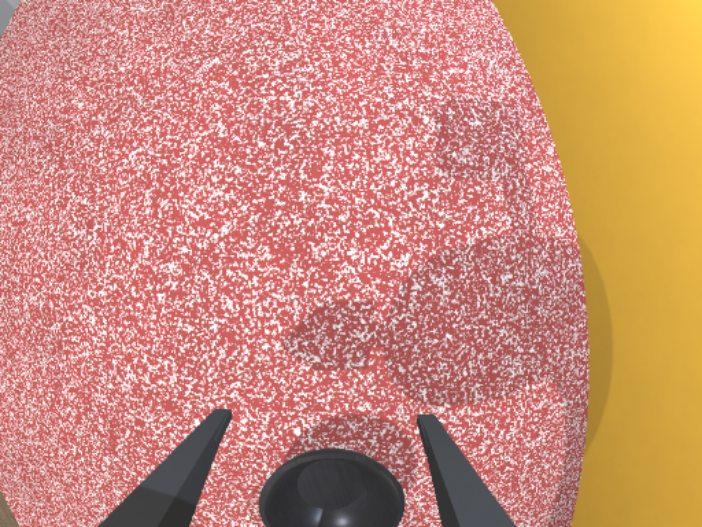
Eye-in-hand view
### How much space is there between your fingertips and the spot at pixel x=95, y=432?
18.6 cm

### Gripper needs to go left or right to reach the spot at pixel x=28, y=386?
left

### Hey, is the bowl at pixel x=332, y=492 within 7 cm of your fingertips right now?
no

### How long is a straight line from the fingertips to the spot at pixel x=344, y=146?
15.0 cm

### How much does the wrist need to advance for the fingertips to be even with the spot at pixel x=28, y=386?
2.7 cm

